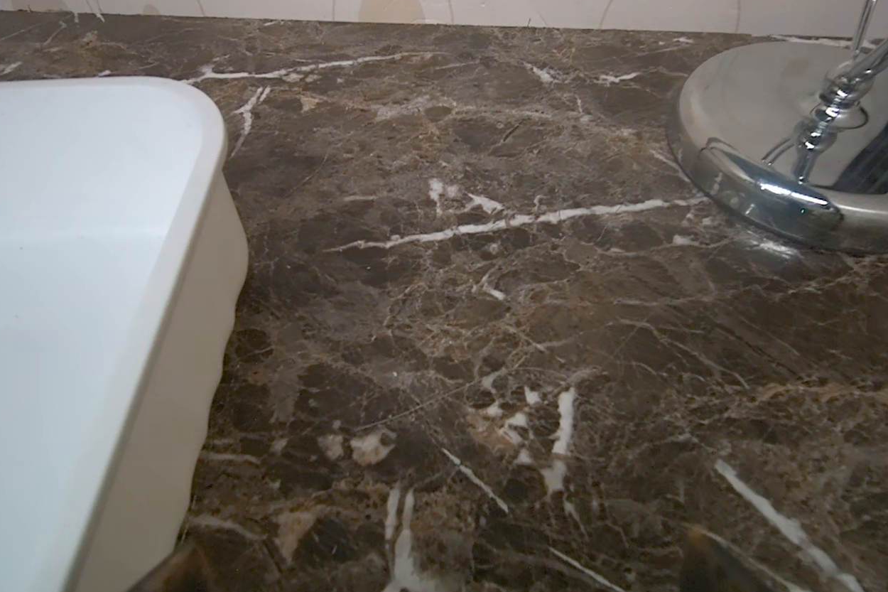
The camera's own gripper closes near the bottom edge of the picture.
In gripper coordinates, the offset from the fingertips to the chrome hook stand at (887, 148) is 21 cm right, 5 cm up and 17 cm forward.
